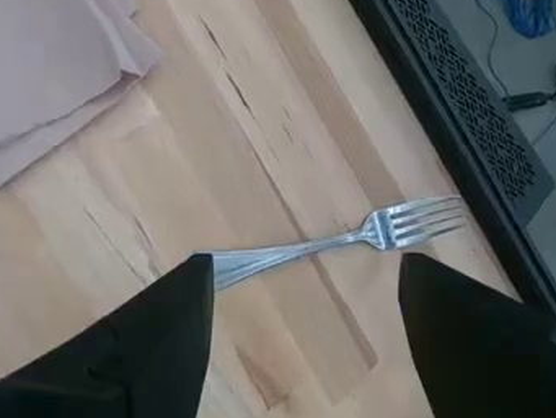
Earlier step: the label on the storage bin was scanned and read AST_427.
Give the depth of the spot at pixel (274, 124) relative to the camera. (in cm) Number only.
33.6
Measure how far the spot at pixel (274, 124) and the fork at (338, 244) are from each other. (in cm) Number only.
8.6
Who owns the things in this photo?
I can't tell who owns them from the photo.
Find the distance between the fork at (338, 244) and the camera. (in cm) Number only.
33.9
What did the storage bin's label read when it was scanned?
It read AST_427.
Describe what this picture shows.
A metal fork lies on a light wooden surface between two dark gripper fingers, with a folded greyish cloth or napkin at the upper left and a black perforated edge at the upper right.
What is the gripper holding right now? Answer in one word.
Nothing
